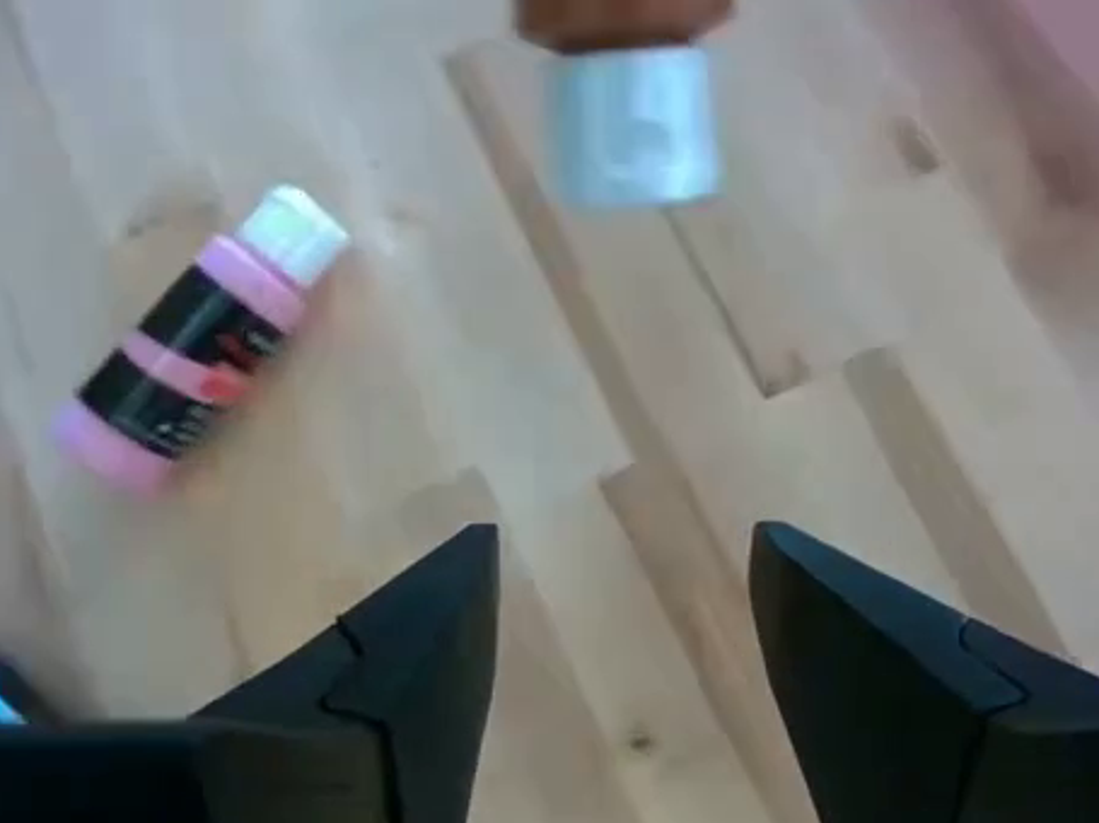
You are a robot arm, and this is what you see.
narrower than 1.5 centimeters, the bottle at 146,409? No.
Along whichever side is longest, how long is the bottle at 146,409? A rough figure will do. 10 centimeters or so.
Camera-wise, the white cap at 634,129 or the bottle at 146,409, which is closer? The white cap is the nearer one.
is the white cap at 634,129 thinner than 4 centimeters across Yes.
